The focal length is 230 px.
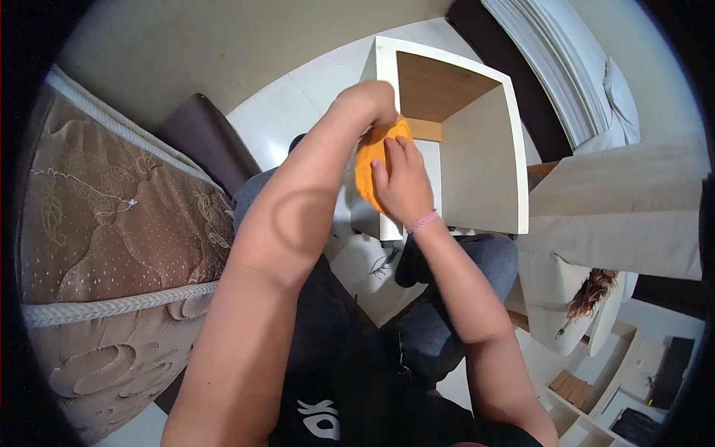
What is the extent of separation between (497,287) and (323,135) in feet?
1.288

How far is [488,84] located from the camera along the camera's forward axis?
19.07 inches

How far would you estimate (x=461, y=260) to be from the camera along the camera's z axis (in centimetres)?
32.9

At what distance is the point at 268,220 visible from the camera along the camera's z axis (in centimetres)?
20.8

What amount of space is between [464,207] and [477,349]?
53.4 cm

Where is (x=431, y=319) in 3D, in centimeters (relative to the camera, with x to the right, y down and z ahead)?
(13.0, 17.6, 41.7)

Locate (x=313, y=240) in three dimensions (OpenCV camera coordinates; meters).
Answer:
(-0.054, 0.011, 0.238)

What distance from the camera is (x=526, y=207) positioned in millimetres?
484

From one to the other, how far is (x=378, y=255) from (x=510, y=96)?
2.235ft

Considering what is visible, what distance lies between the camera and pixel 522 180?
46.9cm

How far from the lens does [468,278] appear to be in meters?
0.319

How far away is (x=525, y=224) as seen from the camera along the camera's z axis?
19.09 inches

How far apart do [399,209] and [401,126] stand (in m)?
0.178

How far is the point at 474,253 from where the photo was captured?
40.4 centimetres

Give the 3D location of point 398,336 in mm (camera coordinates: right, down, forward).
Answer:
(68, 222, 437)

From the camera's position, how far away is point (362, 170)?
0.404m
